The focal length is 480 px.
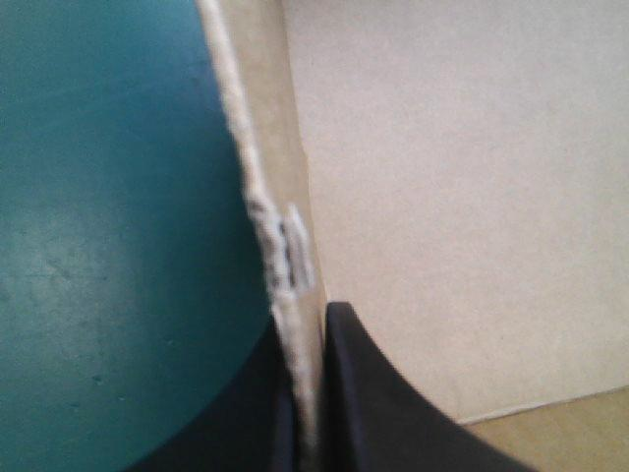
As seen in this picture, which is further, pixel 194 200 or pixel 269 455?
pixel 194 200

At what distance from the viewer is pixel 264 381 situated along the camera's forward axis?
8.2cm

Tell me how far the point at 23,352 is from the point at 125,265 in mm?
50

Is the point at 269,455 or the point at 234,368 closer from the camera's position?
the point at 269,455

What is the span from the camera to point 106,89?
16.4cm

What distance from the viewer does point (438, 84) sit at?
0.565ft

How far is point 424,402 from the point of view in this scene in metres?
0.07

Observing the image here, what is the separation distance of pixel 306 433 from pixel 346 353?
1.6cm

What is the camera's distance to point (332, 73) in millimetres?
168

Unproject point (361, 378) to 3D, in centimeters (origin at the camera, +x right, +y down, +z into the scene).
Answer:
(0.9, 2.8, 8.3)

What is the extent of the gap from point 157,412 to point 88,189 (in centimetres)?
8.8

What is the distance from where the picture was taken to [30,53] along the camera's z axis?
161 mm

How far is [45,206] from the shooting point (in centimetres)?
17.0

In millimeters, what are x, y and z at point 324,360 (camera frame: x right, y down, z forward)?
(3, 34, 111)

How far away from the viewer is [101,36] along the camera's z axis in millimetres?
161

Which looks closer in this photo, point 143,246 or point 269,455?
point 269,455
